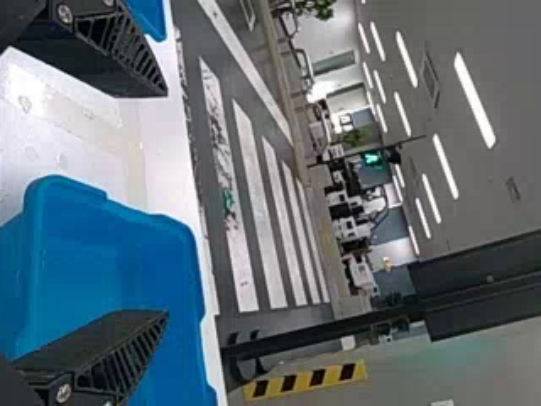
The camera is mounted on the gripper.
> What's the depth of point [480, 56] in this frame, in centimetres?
375.9
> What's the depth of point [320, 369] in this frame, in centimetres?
224.0
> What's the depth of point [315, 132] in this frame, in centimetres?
812.8
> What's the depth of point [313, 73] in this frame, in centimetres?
813.5
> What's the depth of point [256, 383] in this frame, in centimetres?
234.1
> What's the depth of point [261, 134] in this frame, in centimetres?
481.3
